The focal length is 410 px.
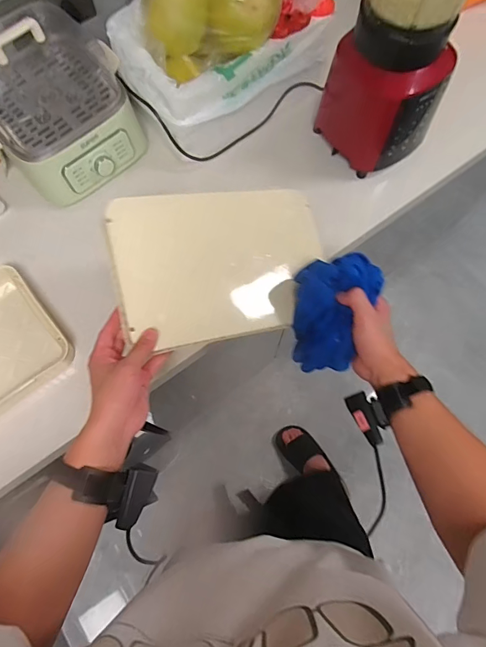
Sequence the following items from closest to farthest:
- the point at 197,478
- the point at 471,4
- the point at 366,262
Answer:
the point at 366,262 → the point at 471,4 → the point at 197,478

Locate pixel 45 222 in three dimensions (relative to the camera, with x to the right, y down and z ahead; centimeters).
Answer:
(-41.3, -20.9, 84.1)

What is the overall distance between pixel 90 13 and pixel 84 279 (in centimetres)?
52.2

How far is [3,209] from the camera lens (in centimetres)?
76.1

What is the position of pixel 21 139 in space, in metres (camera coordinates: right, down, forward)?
(-0.365, -0.301, 0.663)

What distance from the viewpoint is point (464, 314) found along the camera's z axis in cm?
168.1

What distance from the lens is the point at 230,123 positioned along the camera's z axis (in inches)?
29.69

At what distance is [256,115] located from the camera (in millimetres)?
772

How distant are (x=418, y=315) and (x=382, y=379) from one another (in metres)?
1.322

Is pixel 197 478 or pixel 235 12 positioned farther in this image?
pixel 197 478

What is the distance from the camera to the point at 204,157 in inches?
30.82

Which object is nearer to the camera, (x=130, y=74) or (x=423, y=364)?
(x=130, y=74)

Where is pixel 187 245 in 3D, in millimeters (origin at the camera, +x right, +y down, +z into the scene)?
(-79, -110, 578)

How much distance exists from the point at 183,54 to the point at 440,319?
1422 mm

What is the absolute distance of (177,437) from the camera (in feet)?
4.693

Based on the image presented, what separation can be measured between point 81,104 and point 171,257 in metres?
0.360

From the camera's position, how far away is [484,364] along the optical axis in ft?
5.358

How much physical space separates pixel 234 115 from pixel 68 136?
0.957 ft

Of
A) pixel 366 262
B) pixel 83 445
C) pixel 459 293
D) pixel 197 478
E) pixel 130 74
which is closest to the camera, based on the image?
pixel 83 445

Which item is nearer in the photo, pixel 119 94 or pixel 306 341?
pixel 306 341

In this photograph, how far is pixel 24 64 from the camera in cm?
72.8

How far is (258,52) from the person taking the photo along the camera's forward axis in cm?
68.6
